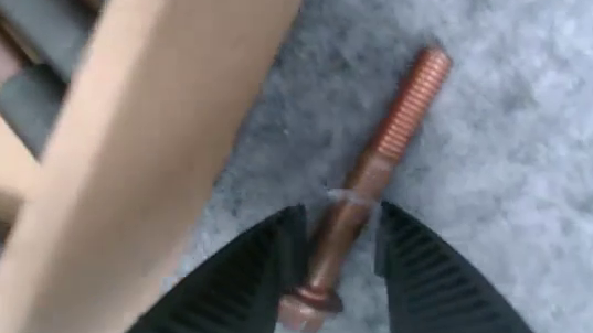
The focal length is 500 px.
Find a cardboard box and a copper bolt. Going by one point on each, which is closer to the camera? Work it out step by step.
Cardboard box: at (170, 125), depth ≈ 8.4 cm
Copper bolt: at (371, 159), depth ≈ 11.9 cm
Comparison: 8.4 < 11.9
Closer to the camera: cardboard box
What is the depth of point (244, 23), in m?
0.092
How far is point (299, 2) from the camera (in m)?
0.122
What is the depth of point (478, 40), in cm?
12.1
